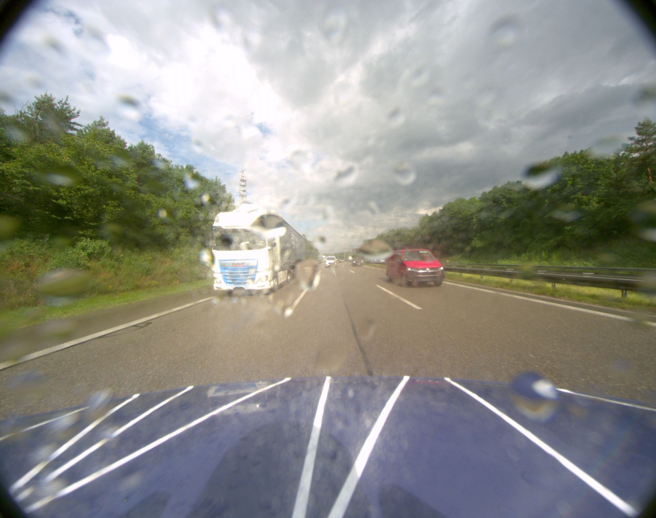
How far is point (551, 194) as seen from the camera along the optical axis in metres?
36.3

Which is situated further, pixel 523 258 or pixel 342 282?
pixel 523 258

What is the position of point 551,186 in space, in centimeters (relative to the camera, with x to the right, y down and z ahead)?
(3438, -1170, 3568)

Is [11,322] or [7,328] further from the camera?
[11,322]

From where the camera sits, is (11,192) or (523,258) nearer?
(11,192)

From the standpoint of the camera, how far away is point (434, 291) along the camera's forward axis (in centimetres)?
1023

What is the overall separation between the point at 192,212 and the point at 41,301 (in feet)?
61.4

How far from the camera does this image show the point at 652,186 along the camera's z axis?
3178 cm

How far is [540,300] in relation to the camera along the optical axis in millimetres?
7776

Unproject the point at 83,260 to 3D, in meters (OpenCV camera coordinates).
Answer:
(-13.85, -0.09, 12.99)

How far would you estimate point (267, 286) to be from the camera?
9.92 metres

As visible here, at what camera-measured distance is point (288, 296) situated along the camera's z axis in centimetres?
1044

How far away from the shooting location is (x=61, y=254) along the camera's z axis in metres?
11.1

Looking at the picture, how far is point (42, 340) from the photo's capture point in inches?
211

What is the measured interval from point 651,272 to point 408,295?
3051 centimetres

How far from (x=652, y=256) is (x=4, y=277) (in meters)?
48.4

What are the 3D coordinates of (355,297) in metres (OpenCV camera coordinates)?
(1.10, 1.46, 9.47)

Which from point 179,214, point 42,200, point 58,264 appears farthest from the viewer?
point 179,214

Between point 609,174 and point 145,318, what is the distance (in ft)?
173

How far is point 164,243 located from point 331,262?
25.0 meters

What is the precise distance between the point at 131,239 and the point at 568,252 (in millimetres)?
52775

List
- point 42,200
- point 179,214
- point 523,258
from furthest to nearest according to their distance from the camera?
point 523,258 → point 179,214 → point 42,200

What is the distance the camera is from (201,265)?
891 inches
